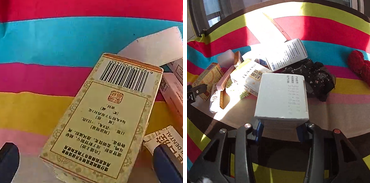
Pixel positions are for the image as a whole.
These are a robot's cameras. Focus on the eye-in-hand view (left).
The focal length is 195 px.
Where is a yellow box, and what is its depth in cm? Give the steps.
Pixel: (107, 123)
Edge pixels: (68, 107), (143, 138)
Size in the image = √((143 − 68)² + (138 − 107)²) = 81 px
Physical size ≈ 4.9 cm
Depth = focal length × physical size ÷ size in the image = 195 × 4.9 ÷ 81 = 11.8 cm
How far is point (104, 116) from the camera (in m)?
0.115
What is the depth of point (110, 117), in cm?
11.4
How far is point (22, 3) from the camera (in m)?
0.215
